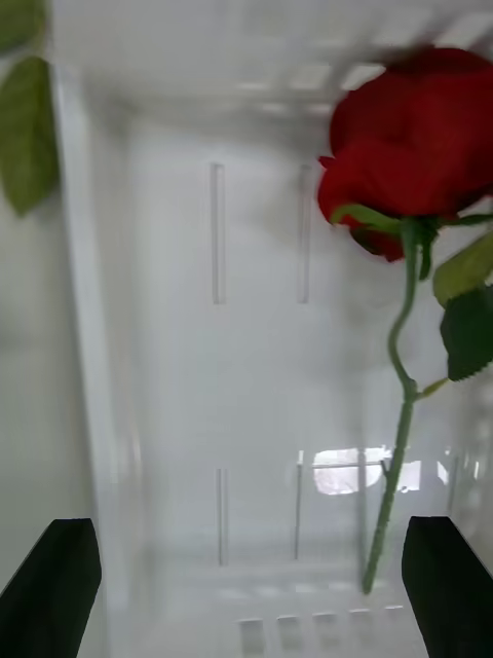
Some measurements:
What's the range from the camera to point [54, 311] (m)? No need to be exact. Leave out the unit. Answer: 0.23
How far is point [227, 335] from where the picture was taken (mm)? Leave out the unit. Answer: 238
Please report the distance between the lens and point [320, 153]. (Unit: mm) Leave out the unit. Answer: 218
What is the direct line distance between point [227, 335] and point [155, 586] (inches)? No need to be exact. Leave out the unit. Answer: 7
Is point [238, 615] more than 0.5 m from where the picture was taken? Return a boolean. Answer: False
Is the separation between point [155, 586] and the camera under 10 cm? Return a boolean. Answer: False
